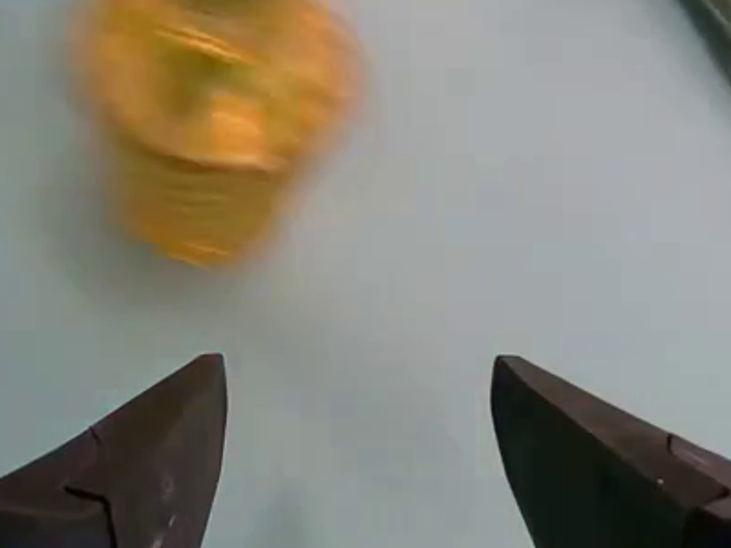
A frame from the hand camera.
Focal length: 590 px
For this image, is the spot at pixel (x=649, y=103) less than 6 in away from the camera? Nope
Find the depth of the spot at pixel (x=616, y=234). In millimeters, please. 269
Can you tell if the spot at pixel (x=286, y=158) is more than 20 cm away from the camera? Nope
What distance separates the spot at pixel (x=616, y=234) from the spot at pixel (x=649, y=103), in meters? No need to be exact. 0.08
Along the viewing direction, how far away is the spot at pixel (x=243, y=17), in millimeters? 137
